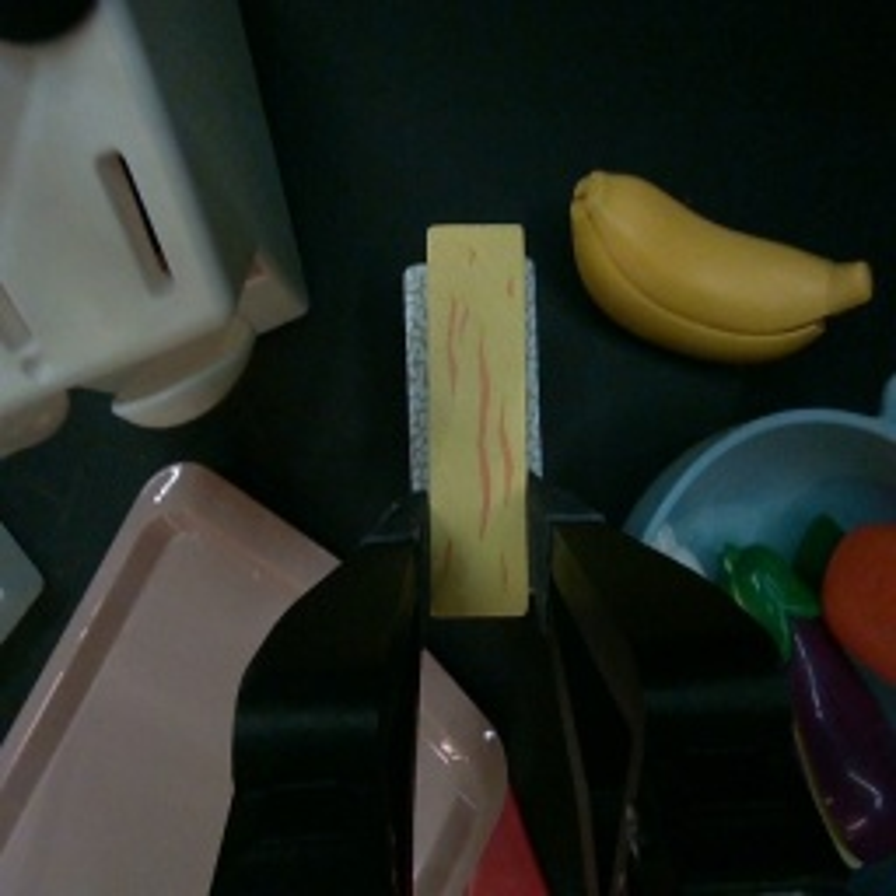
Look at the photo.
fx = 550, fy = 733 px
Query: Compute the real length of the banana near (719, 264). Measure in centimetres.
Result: 8.3 centimeters.
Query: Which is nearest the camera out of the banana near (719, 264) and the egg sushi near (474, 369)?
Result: The egg sushi.
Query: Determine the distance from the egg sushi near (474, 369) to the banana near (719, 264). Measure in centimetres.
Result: 9.1 centimeters.
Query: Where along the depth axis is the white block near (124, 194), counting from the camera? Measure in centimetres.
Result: 8.2 centimeters.
